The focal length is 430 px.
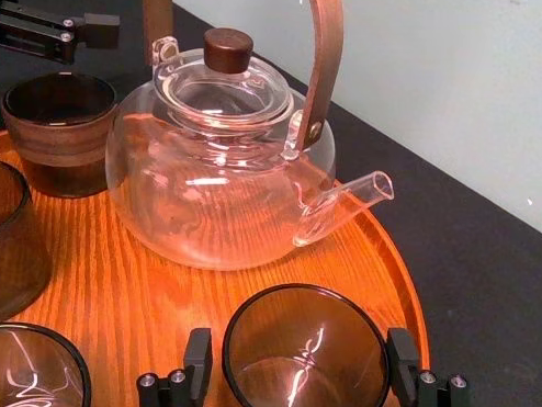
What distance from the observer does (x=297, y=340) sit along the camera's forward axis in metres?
0.20

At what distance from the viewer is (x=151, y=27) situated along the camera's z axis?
266 millimetres

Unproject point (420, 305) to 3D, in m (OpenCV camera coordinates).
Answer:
(0.096, 0.065, 0.272)

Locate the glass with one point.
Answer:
(304,353)

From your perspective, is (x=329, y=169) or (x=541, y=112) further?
(x=541, y=112)

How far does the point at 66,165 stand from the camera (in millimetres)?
278

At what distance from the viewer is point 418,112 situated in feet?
1.32

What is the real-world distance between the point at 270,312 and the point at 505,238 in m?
0.24

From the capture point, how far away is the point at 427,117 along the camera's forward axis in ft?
1.31

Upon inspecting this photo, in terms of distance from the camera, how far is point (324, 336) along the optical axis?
0.645 feet

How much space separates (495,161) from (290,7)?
272 millimetres

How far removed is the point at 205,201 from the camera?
9.29 inches

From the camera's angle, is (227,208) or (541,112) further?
(541,112)

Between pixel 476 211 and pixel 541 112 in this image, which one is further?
pixel 476 211

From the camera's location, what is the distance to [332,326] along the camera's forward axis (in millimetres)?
191

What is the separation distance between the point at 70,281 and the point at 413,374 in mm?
193

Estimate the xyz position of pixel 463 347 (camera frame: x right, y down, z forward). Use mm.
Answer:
(115, 86, 252)

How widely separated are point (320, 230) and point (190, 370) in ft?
0.40
